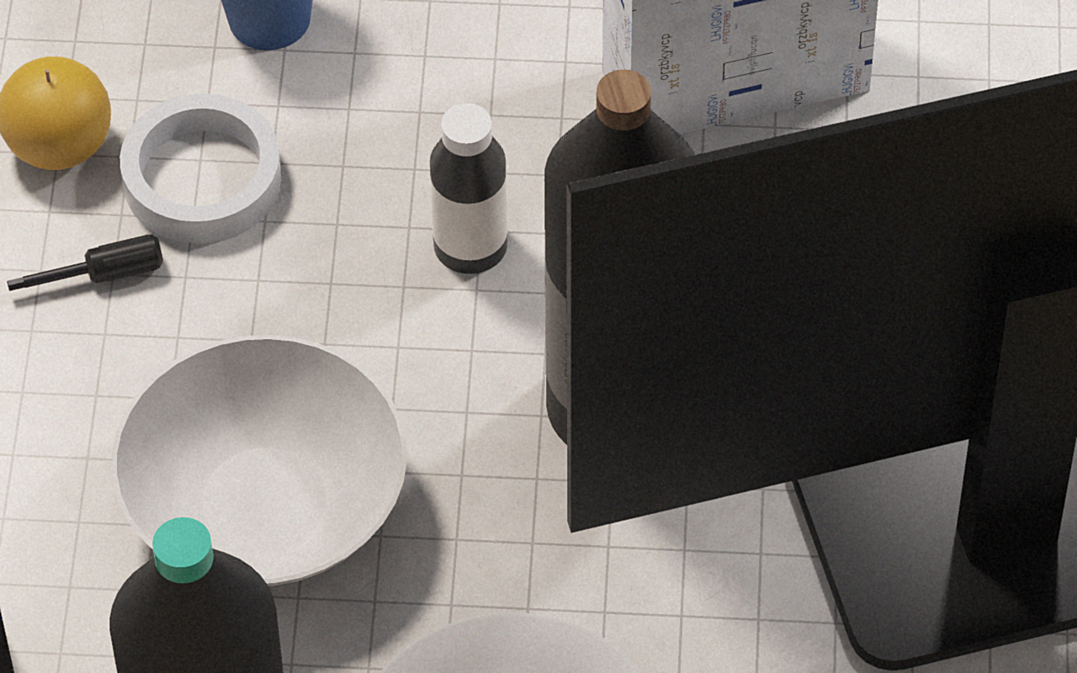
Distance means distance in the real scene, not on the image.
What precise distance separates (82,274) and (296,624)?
0.923 feet

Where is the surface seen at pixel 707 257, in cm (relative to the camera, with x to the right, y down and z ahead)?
(8.8, -4.1, 223.6)

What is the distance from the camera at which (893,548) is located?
2530 millimetres

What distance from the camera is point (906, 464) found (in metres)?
2.563

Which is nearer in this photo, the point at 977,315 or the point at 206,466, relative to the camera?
the point at 977,315

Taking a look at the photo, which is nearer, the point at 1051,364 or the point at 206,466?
the point at 1051,364

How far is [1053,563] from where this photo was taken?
99.36 inches

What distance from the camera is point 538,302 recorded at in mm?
2643

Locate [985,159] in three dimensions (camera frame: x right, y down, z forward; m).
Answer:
(0.233, -0.092, 2.231)

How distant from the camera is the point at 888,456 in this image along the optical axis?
2452 millimetres

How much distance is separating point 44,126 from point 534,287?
0.320 m

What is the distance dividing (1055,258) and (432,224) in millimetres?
474

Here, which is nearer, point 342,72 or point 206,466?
point 206,466

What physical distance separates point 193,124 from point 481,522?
0.345 meters

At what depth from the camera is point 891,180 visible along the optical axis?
222.3 centimetres

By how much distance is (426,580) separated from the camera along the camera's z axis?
2531mm

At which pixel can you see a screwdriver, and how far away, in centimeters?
(103,263), 263.6 centimeters

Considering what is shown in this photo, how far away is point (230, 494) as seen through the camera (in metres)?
2.561
